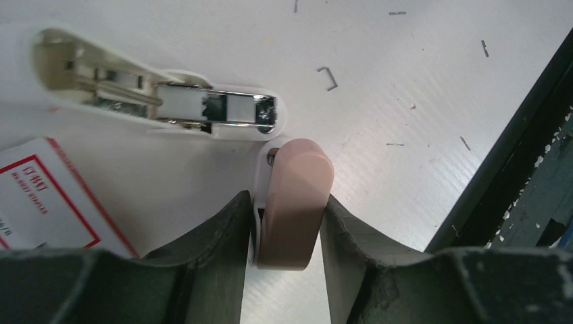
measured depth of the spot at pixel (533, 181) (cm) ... 21.8
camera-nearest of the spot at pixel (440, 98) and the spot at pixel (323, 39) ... spot at pixel (323, 39)
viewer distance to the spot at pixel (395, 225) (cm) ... 18.2
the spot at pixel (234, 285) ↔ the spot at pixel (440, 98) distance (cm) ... 17.5
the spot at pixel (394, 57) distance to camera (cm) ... 18.2
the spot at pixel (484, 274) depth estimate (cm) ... 3.3
